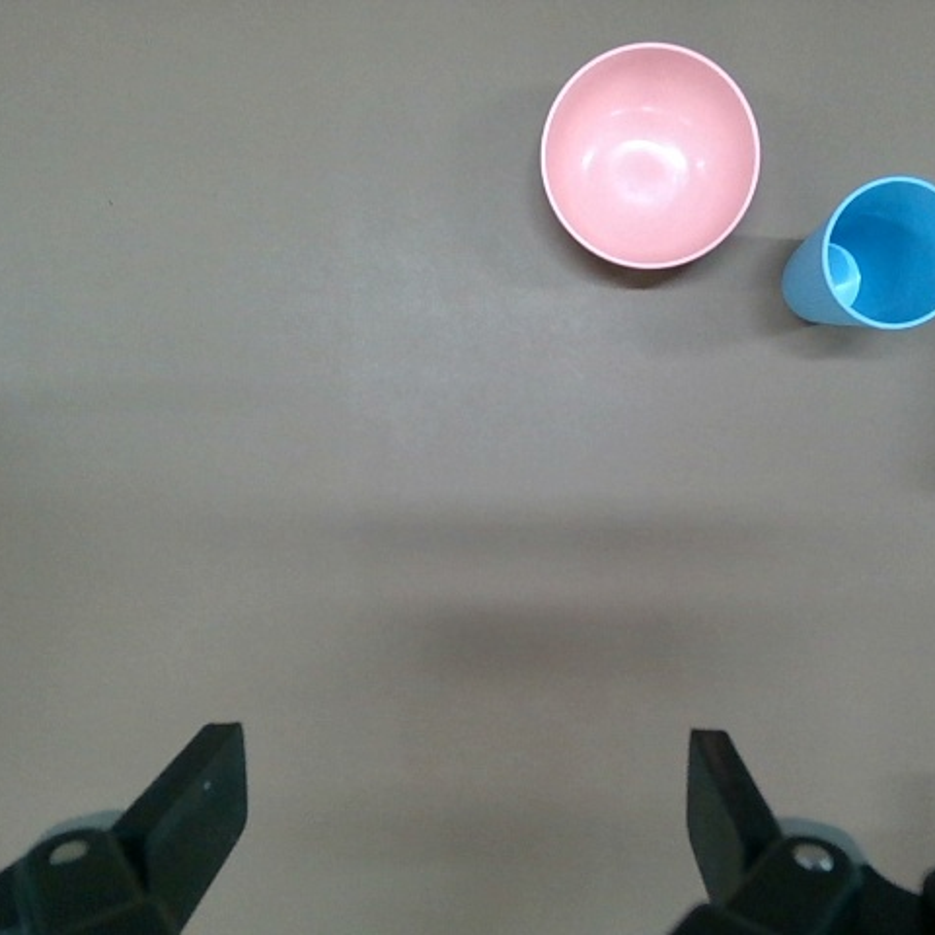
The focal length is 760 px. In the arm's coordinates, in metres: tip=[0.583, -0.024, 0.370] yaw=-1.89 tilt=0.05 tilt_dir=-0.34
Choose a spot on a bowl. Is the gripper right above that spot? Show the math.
Bowl: at (649, 147)
Where the gripper would land: (502, 520)
Offset right in the image ≈ 0.101 m
Offset up in the image ≈ 0.249 m
Image right, in the arm's axes = (cos(yaw), sin(yaw)) = (cos(-1.89), sin(-1.89)) = (-0.314, -0.949)
Image up, in the arm's axes = (-sin(yaw), cos(yaw)) = (0.949, -0.314)
Move = offset right × image right + offset up × image up = 0.101 × (-0.314, -0.949) + 0.249 × (0.949, -0.314) = (0.205, -0.174) m
Target = tip + move = (0.583, -0.024) + (0.205, -0.174) = (0.788, -0.198) m
Distance to move = √(0.205² + (-0.174)²) = 0.269 m
Lined up (within 0.02 m)? 0.269 ≥ 0.02, so no
